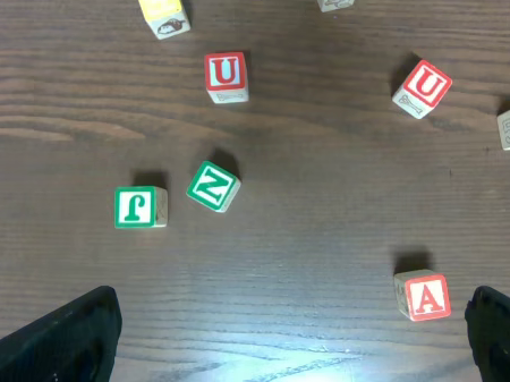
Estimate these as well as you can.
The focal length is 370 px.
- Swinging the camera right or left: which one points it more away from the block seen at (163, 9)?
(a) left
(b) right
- (b)
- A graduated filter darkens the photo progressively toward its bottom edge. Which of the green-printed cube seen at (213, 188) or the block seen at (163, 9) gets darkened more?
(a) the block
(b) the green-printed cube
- (b)
